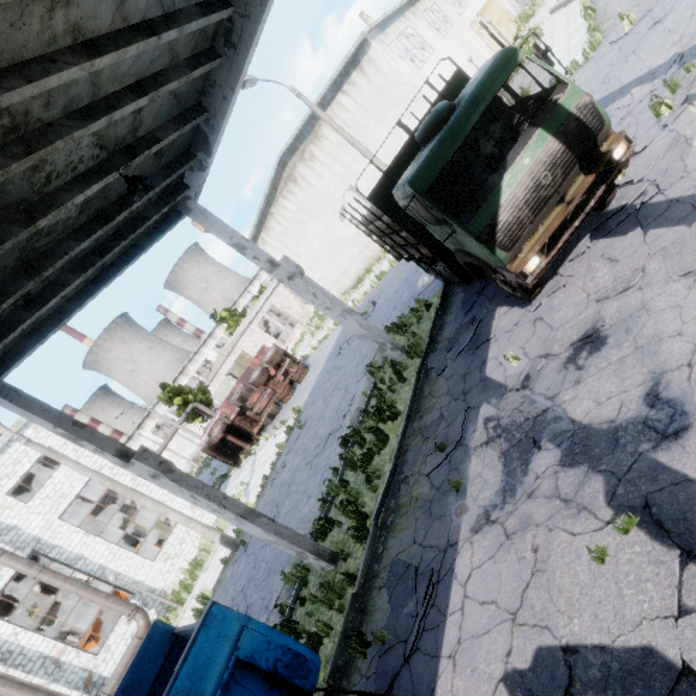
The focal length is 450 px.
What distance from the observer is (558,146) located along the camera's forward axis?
7.45 m

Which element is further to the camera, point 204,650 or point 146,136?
point 146,136

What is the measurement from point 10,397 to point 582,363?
1008cm

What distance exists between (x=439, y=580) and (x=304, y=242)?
96.8 feet

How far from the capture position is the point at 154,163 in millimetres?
10960

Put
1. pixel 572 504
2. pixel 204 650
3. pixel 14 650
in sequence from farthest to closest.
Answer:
pixel 14 650
pixel 572 504
pixel 204 650

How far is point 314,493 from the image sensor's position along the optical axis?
46.8ft

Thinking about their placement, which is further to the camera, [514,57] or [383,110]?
[383,110]

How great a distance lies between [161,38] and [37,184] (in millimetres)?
3091

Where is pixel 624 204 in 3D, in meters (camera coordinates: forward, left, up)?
(8.47, -5.34, 2.74)

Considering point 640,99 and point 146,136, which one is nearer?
point 146,136

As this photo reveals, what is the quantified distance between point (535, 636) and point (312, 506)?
31.4 feet

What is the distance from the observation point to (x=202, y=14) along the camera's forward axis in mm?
8895

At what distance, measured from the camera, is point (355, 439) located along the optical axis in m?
13.8

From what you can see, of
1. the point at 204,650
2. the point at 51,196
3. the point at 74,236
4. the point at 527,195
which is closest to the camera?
the point at 204,650

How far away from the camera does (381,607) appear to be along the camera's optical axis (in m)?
7.51

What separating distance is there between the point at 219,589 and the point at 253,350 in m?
30.6

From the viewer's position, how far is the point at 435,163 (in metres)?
7.86

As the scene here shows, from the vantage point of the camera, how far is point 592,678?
12.9 ft

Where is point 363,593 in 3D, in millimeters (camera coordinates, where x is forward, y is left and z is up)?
(8283, -324, -4703)

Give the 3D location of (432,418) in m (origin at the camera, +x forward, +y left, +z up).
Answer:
(10.24, -2.00, -1.66)

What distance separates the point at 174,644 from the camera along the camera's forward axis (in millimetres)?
6120

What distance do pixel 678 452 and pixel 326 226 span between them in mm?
29511
